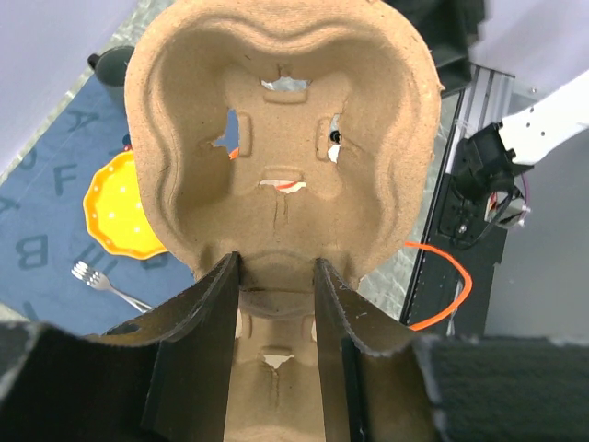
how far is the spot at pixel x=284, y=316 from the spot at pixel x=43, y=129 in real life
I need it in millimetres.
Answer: 693 millimetres
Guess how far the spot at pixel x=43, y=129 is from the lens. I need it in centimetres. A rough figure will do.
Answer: 64 centimetres
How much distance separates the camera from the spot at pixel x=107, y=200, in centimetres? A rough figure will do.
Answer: 59 centimetres
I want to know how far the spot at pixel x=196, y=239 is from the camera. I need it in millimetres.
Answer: 148 millimetres
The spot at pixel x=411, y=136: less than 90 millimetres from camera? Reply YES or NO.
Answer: NO
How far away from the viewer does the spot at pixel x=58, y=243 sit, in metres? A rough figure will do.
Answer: 0.56 metres
